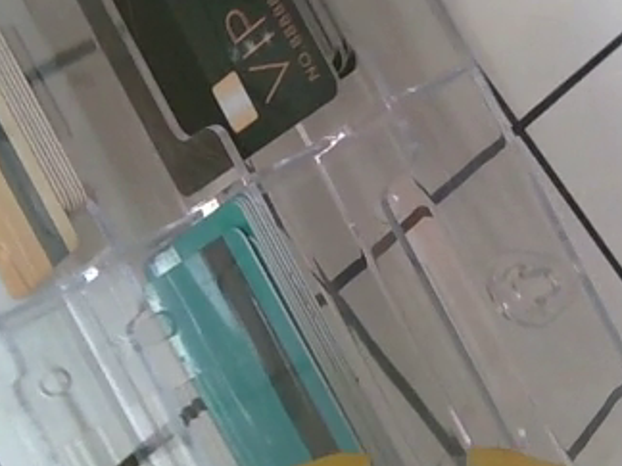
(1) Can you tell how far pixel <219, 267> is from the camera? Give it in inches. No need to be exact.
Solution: roughly 6in
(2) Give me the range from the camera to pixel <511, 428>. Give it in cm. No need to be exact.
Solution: roughly 25cm
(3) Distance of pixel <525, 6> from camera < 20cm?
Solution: no
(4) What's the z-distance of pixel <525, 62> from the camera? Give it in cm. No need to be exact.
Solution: roughly 29cm
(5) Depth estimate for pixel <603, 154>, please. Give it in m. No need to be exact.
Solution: roughly 0.29m
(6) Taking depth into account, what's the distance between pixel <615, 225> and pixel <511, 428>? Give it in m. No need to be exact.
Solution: roughly 0.09m
